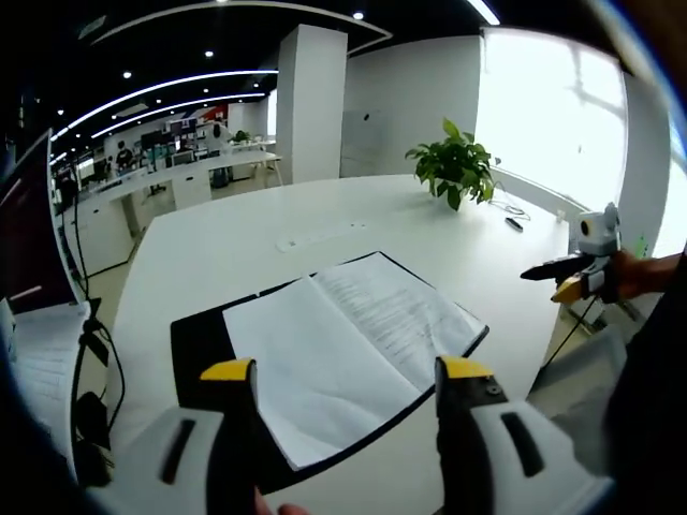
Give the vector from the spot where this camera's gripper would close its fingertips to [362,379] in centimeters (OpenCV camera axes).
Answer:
(1.8, 9.9, 14.8)

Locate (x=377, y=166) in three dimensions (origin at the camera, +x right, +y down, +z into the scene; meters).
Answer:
(0.465, -1.352, 3.152)

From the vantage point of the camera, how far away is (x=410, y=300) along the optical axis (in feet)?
1.296

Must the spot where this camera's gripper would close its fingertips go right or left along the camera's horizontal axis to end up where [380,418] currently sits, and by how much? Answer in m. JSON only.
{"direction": "right", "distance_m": 0.037}

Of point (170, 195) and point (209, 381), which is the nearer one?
point (209, 381)

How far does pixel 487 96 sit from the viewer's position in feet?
5.256

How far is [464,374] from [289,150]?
117.13 inches

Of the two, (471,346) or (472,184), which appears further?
(472,184)

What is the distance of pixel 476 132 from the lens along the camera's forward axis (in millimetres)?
1915

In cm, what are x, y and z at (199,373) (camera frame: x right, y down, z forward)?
(-21.2, 16.8, 24.3)

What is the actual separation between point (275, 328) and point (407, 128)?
298.7cm

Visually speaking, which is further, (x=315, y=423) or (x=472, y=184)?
(x=472, y=184)

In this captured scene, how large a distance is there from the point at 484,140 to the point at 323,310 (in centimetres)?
255.7

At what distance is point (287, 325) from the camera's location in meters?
0.339

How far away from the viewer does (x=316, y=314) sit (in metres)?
0.360

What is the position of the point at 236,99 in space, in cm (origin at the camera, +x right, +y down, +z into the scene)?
(-341.8, -495.8, 516.1)

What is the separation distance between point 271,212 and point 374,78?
322.7cm

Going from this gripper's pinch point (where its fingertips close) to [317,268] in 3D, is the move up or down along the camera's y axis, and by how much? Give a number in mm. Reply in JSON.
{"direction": "up", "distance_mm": 35}

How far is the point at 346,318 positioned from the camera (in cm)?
35.5

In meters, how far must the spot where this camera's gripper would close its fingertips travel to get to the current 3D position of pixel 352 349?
0.203

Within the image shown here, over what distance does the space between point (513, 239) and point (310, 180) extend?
2654 mm

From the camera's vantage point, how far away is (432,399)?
239 mm

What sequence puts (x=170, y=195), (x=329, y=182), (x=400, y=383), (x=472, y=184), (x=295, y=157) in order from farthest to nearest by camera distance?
(x=170, y=195) → (x=295, y=157) → (x=329, y=182) → (x=472, y=184) → (x=400, y=383)

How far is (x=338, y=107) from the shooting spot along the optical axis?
252.6cm

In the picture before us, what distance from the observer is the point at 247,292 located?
0.404 metres

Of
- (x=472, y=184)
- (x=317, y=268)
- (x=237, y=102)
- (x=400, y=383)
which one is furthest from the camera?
(x=237, y=102)

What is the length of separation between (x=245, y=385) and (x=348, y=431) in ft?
0.653
